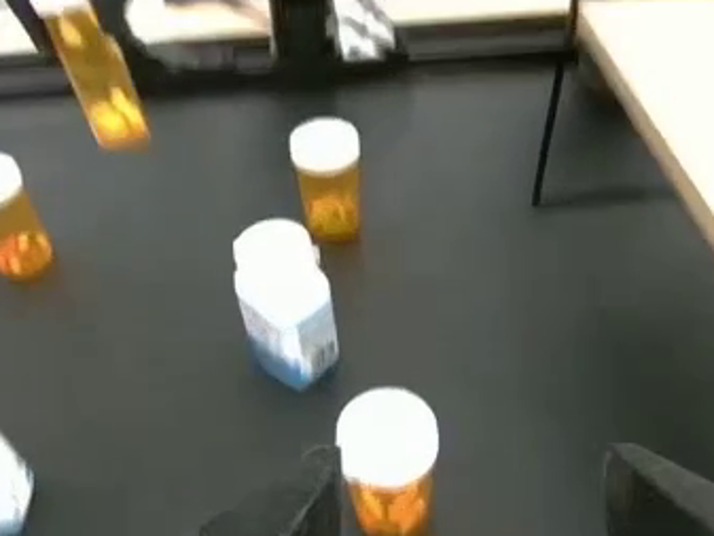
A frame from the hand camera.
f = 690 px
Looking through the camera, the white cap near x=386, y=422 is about 30.5 cm away.
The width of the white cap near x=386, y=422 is 4.3 cm.
